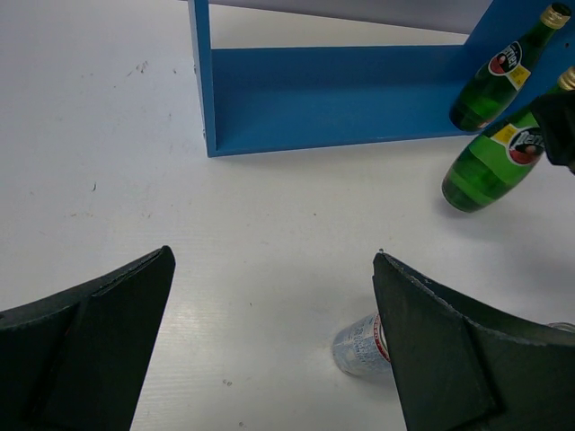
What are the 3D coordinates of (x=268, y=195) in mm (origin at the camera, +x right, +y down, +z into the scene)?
(-24, -30, 464)

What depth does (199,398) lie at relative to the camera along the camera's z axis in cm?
34.9

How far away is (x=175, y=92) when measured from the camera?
518 millimetres

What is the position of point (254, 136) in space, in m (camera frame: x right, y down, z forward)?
(-0.044, -0.112, 0.489)

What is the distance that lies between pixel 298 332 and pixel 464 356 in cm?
33.4

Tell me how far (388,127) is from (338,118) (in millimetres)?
79

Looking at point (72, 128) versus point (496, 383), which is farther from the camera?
point (72, 128)

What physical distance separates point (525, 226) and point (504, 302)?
0.13 metres

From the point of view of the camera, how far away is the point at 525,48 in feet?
1.45

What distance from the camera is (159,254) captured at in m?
0.14

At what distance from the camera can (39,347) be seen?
70 mm

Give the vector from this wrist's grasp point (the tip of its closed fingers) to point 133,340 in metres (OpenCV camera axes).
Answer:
(-0.044, 0.022, -0.036)

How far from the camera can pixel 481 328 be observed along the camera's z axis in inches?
2.85

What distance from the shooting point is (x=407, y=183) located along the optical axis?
0.51m

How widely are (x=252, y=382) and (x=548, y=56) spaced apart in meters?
0.60

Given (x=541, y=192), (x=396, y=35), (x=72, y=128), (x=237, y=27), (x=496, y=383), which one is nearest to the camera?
(x=496, y=383)

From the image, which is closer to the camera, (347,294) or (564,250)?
(347,294)

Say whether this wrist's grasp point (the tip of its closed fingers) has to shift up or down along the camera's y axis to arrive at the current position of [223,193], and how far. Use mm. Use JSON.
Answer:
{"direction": "up", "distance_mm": 49}

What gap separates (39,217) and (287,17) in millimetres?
518

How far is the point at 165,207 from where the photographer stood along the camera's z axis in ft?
1.43

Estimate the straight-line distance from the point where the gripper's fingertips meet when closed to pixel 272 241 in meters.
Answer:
0.29

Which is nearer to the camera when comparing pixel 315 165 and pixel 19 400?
pixel 19 400

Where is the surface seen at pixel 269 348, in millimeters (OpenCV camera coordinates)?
(-18, 142, 380)

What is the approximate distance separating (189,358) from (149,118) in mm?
325

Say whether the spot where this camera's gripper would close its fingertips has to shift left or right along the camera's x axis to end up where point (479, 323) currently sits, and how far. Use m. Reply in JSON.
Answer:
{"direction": "right", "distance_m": 0.048}

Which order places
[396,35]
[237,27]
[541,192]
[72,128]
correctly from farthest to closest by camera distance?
[396,35], [237,27], [541,192], [72,128]

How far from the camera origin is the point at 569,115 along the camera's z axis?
0.916ft
